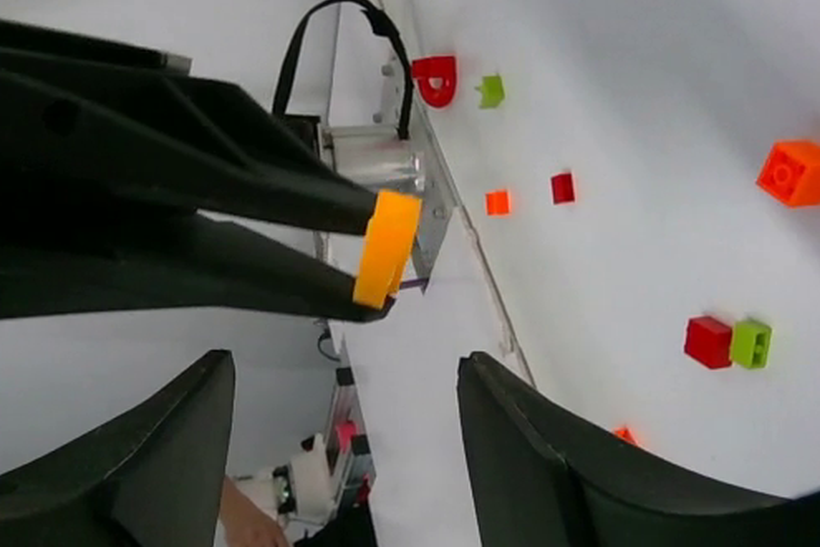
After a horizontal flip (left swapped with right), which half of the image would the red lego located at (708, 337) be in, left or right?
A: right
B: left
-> B
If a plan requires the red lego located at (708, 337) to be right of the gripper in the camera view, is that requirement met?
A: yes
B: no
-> A
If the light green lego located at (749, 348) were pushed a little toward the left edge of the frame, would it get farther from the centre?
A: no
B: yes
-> A
